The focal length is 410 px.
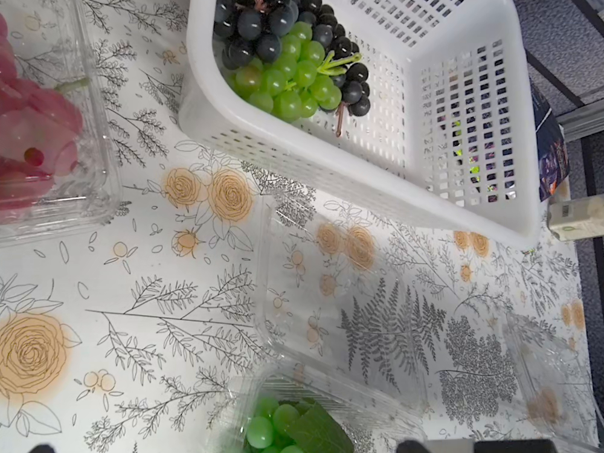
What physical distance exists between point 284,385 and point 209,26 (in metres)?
0.241

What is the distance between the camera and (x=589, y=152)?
830 mm

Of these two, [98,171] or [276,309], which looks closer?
[98,171]

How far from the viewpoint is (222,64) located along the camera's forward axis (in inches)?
12.46

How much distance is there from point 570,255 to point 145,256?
0.682 meters

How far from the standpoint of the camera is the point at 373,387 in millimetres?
380

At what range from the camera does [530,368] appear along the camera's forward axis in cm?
57.1

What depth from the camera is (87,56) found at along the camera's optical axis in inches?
9.92

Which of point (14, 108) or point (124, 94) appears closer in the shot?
point (14, 108)

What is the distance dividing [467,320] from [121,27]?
1.460 feet

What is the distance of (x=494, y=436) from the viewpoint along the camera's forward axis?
49.2 centimetres

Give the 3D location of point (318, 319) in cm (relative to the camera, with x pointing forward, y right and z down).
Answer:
(35.1, 1.0, 7.3)

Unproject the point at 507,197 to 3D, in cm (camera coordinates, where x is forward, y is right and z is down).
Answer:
(41.7, 18.0, -2.4)

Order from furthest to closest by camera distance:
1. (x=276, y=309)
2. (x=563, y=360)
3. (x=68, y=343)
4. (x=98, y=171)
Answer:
(x=563, y=360), (x=276, y=309), (x=98, y=171), (x=68, y=343)

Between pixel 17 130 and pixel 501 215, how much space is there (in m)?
0.391

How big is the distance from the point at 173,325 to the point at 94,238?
75mm

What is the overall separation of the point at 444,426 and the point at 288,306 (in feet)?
0.718

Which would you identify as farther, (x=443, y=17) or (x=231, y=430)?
(x=443, y=17)

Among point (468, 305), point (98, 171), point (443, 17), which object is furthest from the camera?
point (468, 305)

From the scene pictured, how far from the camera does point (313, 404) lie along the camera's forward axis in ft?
0.931

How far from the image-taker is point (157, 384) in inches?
9.79

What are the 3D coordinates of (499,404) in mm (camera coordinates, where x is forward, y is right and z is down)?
(510, 212, 187)

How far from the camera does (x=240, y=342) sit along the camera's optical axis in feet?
0.973
